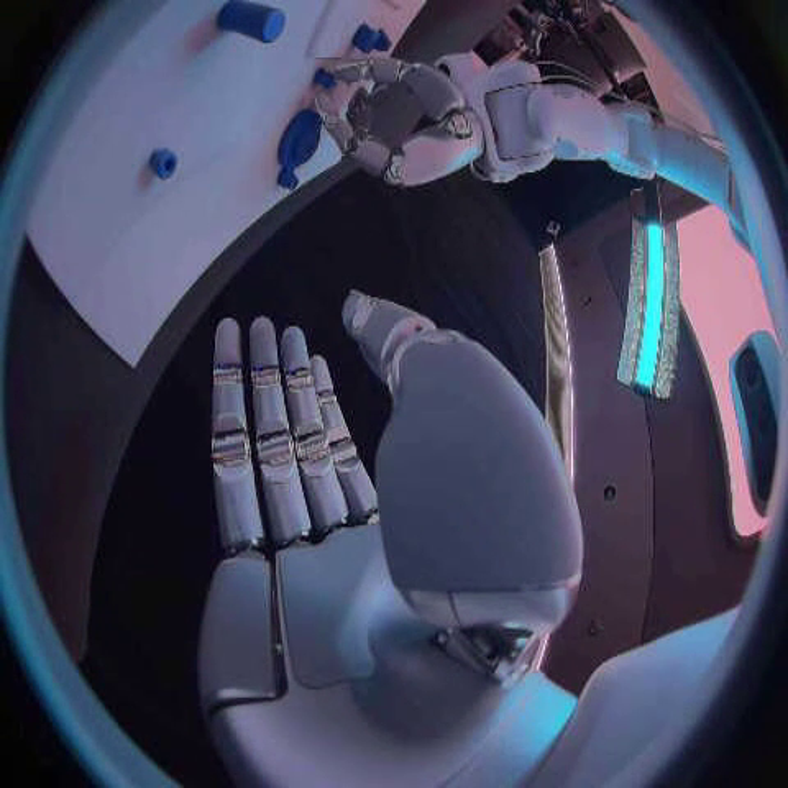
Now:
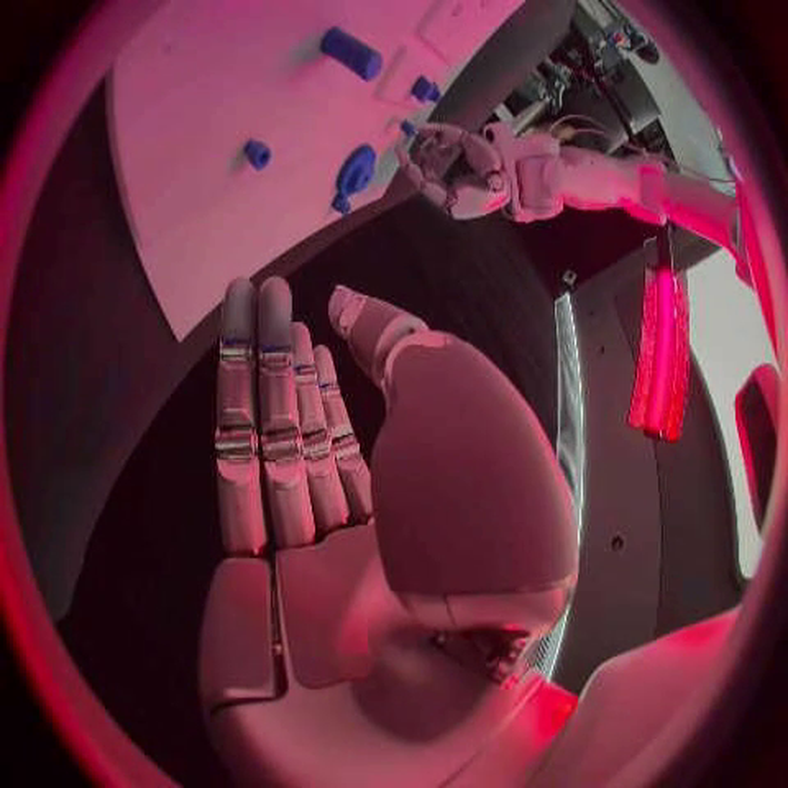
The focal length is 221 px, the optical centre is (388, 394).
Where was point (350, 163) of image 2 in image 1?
[289, 133]
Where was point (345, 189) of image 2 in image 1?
[289, 162]
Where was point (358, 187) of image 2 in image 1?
[302, 158]
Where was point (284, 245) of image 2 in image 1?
[228, 238]
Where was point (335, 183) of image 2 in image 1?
[277, 157]
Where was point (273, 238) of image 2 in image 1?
[212, 236]
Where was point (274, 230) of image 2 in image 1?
[212, 227]
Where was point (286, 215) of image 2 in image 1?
[222, 208]
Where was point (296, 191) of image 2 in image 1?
[227, 180]
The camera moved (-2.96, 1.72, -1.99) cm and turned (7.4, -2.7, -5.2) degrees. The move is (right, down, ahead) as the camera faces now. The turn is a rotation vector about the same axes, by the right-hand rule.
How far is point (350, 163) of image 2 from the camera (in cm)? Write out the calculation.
In image 1: (289, 133)
Lens distortion: too large to triangulate
Estimated depth ≈ 19.7 cm
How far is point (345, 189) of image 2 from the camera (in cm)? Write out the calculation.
In image 1: (289, 162)
Lens distortion: too large to triangulate
Estimated depth ≈ 22.4 cm
